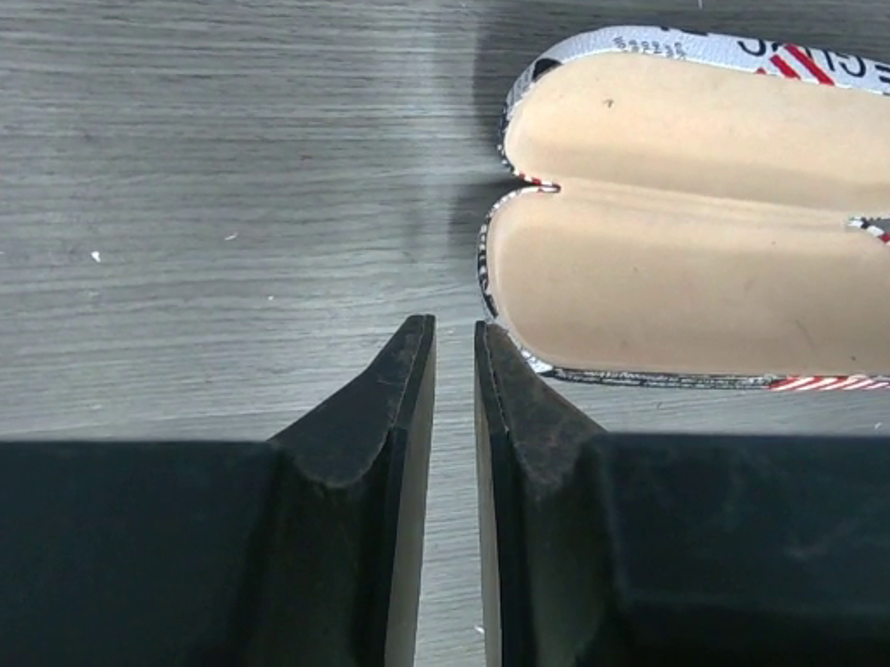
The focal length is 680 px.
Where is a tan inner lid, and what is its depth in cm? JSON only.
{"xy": [692, 249], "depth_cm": 21.9}
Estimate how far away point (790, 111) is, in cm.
17.9
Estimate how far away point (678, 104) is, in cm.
17.8
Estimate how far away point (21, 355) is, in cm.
19.2
